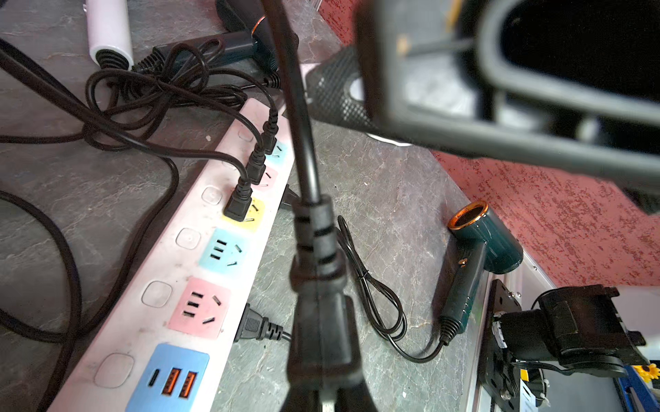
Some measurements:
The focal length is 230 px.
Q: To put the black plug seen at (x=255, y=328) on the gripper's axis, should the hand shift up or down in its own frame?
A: down
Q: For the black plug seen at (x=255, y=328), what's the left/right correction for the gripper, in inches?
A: 2.3 left
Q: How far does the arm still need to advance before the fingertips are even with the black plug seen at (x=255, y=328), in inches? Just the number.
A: 2.5
